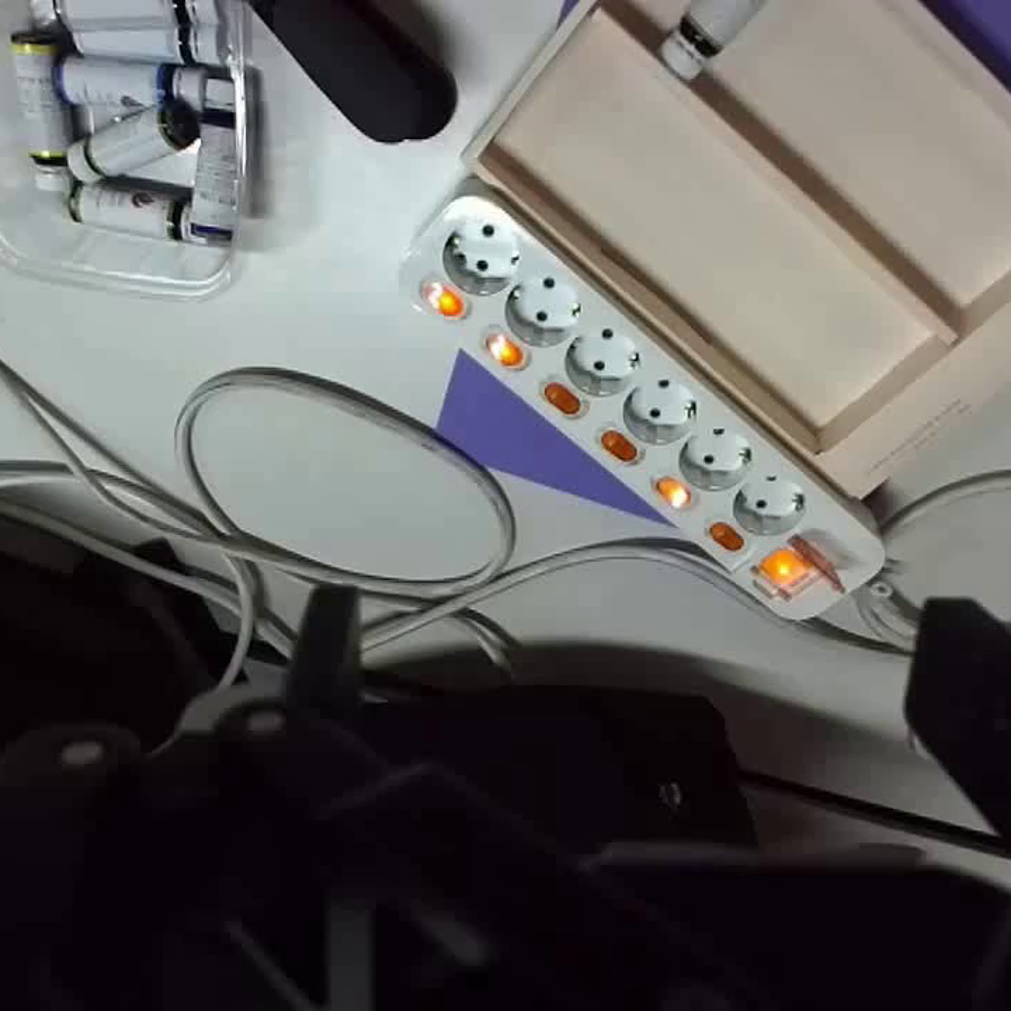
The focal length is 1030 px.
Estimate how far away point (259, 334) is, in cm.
61.9
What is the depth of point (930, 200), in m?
0.511
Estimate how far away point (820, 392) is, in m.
0.571
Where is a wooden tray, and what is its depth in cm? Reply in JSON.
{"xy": [827, 208], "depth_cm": 52.0}
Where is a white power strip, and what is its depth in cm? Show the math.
Location: (509, 299)
Edge pixels: (424, 229), (855, 590)
Span in the image = √((855 - 424)² + (590 - 229)²) = 562 px
Physical span ≈ 31.2 cm
Depth = focal length · physical span / span in the image = 1030 · 31.2 / 562 = 57.2 cm
